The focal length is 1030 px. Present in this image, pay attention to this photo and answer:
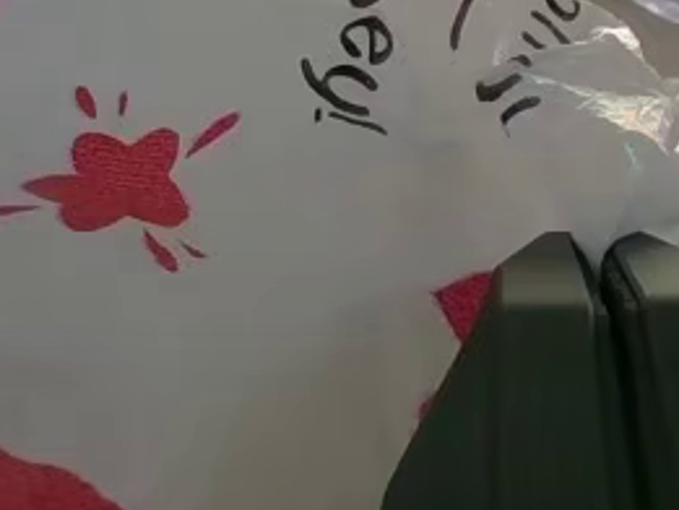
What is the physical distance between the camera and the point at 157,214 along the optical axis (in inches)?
4.47

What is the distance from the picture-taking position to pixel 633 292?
0.077 metres

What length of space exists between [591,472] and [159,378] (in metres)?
0.052

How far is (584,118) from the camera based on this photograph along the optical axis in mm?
107

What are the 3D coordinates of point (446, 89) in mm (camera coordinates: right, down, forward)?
(13, -20, 120)

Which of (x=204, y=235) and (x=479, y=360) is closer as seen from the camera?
(x=479, y=360)

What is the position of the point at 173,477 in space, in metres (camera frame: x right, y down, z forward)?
(-0.015, 0.020, 0.097)

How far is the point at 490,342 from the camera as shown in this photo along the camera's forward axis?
7.4cm

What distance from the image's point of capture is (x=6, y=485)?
0.092m

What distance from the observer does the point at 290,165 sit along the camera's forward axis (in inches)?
4.69

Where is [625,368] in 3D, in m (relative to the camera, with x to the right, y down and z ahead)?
(0.020, 0.008, 0.072)

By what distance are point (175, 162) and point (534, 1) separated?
5.1 centimetres

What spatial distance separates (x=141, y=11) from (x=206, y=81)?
0.012 meters

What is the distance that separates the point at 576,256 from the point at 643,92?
3.0 cm

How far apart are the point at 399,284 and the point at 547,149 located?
0.072 ft

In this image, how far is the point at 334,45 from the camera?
12.4 centimetres

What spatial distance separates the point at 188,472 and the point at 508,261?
1.42 inches

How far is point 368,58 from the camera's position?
0.124 m

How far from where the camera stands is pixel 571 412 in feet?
0.221

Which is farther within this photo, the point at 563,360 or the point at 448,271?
the point at 448,271
